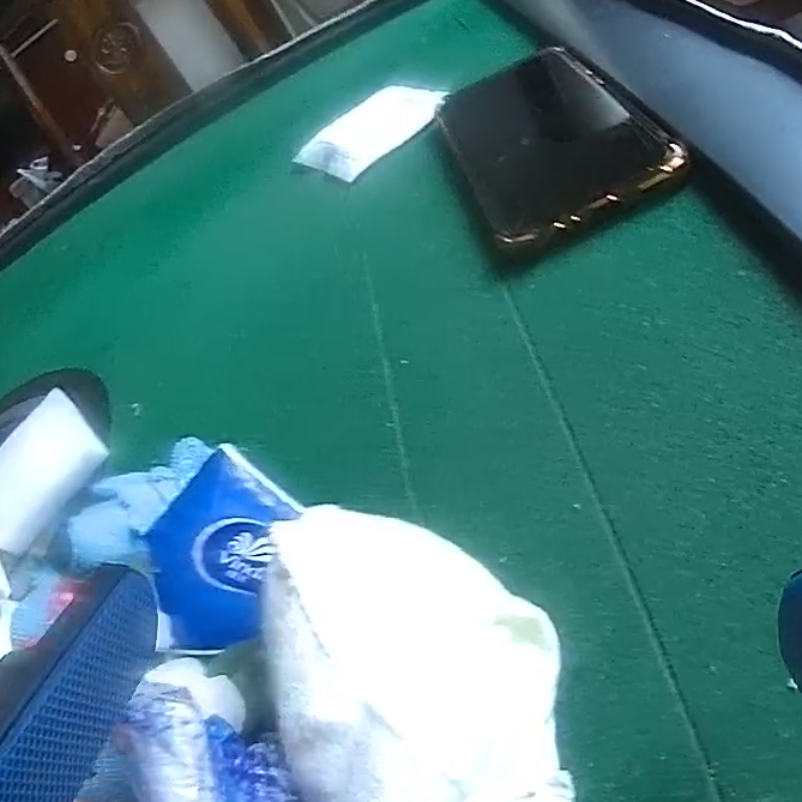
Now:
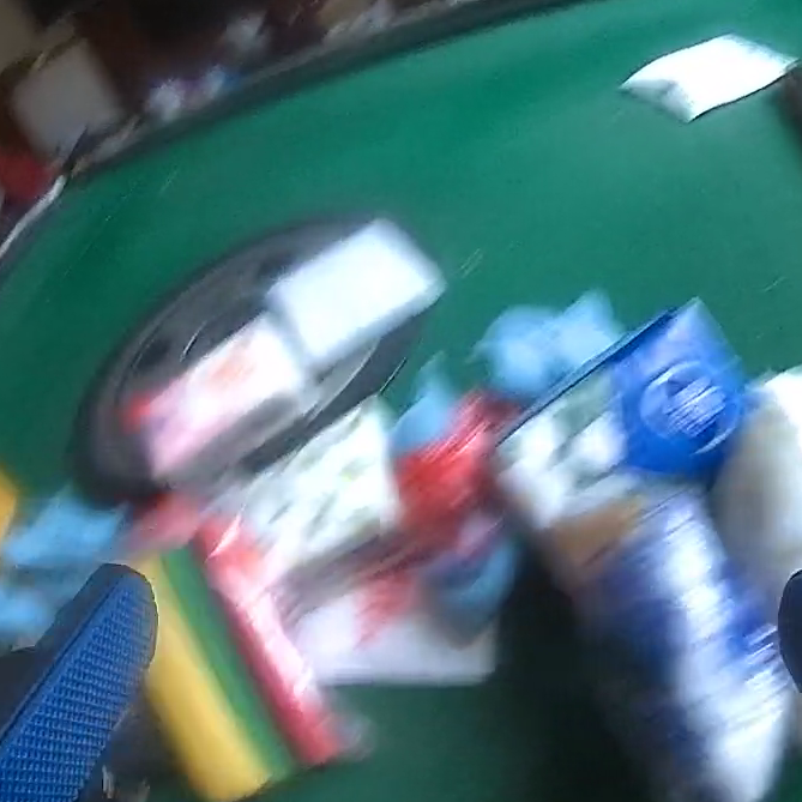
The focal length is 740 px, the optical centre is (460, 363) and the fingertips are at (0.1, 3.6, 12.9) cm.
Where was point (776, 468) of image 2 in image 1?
[285, 632]
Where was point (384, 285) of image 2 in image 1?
[55, 452]
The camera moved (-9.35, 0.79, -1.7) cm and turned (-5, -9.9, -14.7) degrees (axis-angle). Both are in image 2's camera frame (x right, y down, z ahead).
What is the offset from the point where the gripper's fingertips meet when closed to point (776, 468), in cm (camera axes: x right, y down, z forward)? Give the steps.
In image 1: (285, 632)
Lens distortion: too large to triangulate
Estimated depth ≈ 15.7 cm
Right of the camera ≈ 7.2 cm
Down from the camera ≈ 2.4 cm
From the fingertips = (right, down, depth) - fingertips = (7.2, 2.4, 15.7) - (0.1, 3.6, 12.9) = (7.1, -1.2, 2.8) cm
If I closed now, would that point be between the fingertips? no
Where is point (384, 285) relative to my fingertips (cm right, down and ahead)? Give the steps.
In image 1: (55, 452)
Lens distortion: too large to triangulate
Estimated depth ≈ 33.9 cm
Right of the camera = (x - centre x) · depth / focal length = (384 - 460) · 33.9 / 740 = -3.5 cm
Down from the camera = (y - centre y) · depth / focal length = (285 - 363) · 33.9 / 740 = -3.6 cm
From the fingertips = (right, down, depth) - fingertips = (-3.5, -3.6, 33.9) - (0.1, 3.6, 12.9) = (-3.6, -7.2, 21.0) cm
If I closed now, would that point be between the fingertips? no
